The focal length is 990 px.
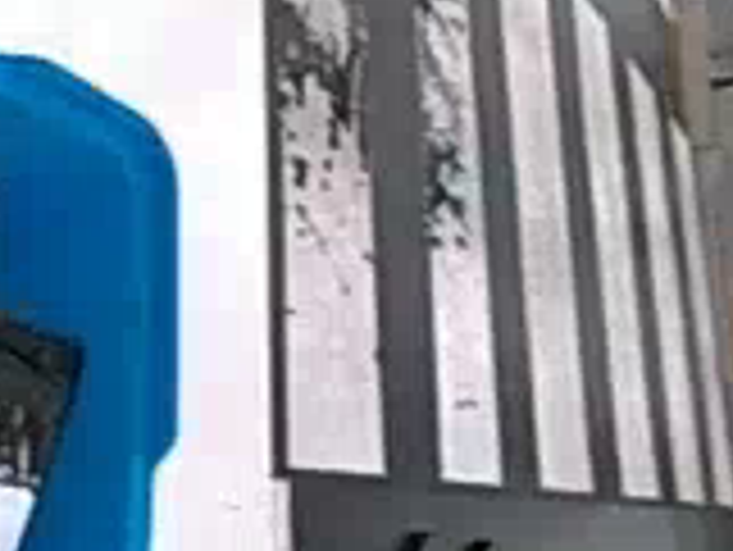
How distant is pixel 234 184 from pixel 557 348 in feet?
10.26

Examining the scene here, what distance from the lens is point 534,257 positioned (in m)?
3.49

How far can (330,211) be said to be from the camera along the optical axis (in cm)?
226.2

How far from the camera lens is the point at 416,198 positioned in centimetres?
268.9

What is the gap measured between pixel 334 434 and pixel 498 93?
1683 millimetres

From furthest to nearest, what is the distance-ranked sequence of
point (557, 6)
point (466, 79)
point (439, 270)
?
point (557, 6)
point (466, 79)
point (439, 270)

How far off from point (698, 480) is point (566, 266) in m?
2.01

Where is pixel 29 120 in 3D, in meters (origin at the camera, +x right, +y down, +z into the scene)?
(-0.113, -0.052, 0.317)

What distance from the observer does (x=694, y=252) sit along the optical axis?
6.00m

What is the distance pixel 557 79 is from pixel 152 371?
391.2 cm

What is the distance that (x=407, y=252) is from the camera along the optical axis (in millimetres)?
2595

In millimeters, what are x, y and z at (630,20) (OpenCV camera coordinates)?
(1349, -1339, 5468)

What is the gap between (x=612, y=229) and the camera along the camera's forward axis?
4.49 m

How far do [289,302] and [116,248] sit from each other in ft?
5.58

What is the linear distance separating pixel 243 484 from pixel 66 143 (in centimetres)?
22.9

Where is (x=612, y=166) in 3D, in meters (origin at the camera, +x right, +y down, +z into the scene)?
(1.069, -0.490, 4.659)

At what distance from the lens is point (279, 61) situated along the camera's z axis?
216.2 cm

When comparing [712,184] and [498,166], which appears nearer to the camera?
[498,166]

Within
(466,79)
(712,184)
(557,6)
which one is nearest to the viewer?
(466,79)

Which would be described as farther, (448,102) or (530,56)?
(530,56)

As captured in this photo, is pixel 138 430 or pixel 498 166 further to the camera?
pixel 498 166

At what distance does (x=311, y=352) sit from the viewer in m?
2.10

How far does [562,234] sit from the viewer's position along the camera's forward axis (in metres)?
3.81
